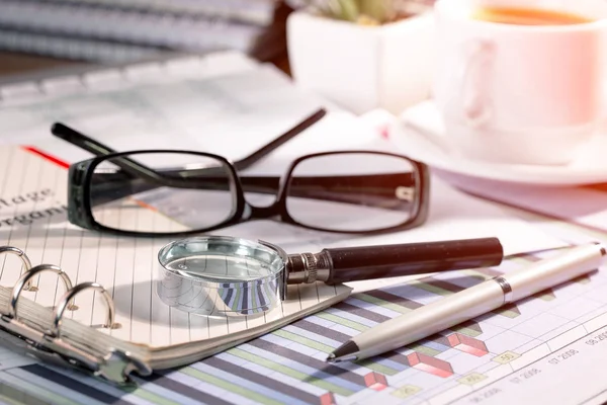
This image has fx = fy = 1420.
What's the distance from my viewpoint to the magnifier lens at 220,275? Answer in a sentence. It's roughly 47 cm from the lens.
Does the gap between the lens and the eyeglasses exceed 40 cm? yes
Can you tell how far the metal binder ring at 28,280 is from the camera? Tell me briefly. Roughly 46 cm.
